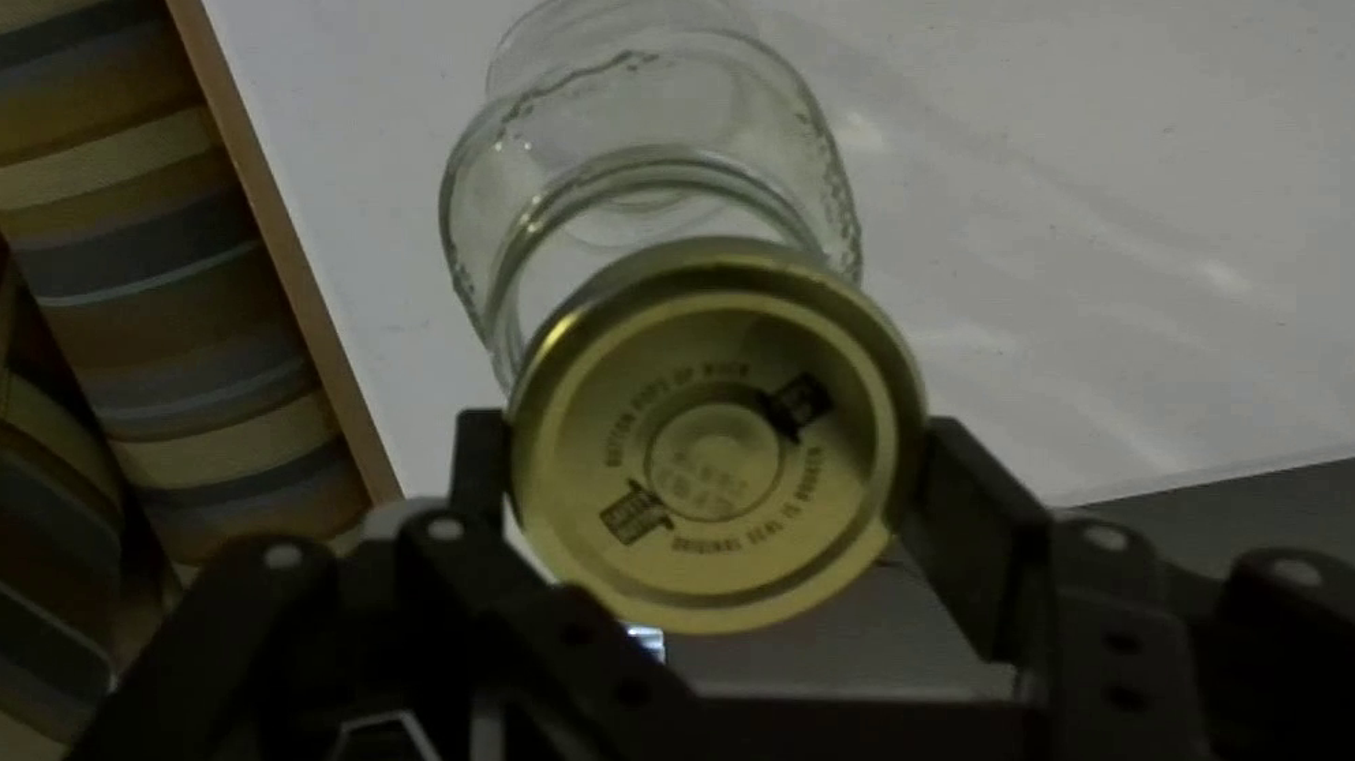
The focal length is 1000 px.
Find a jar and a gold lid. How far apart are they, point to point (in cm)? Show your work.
Jar: at (650, 228), depth ≈ 16.5 cm
Gold lid: at (717, 408), depth ≈ 15.7 cm
Offset across the image ≈ 3.1 cm
Depth offset = 16.5 − 15.7 = 0.8 cm
Total distance = √(offset across the image² + depth offset²) = √(3.1² + 0.8²) = 3.2 cm
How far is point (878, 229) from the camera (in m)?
0.338
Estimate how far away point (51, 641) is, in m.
0.416
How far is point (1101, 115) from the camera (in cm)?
31.4
